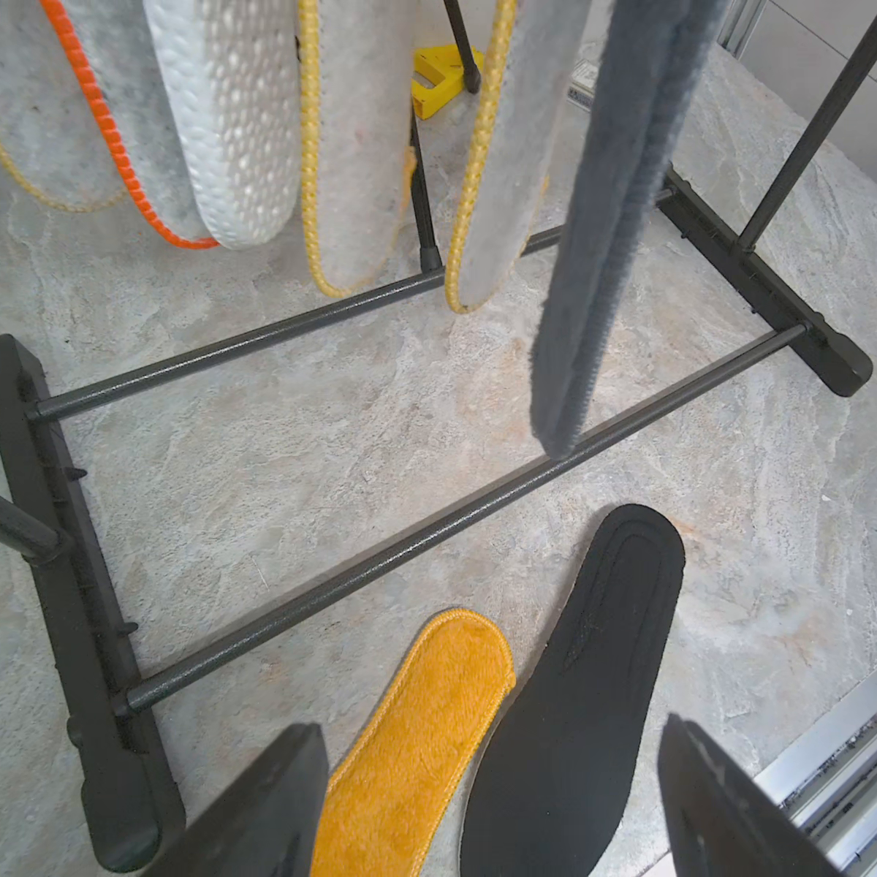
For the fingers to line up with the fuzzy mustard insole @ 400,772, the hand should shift 2.0 in left.
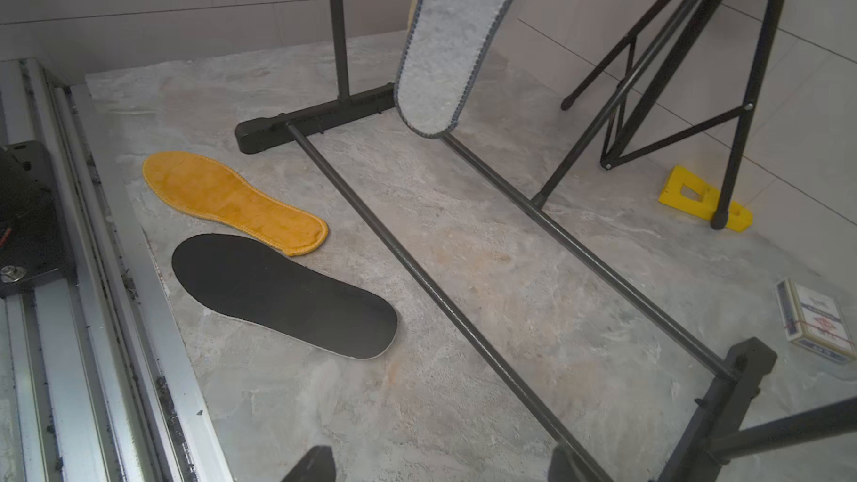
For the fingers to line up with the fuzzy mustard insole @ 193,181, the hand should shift 11.6 in left.
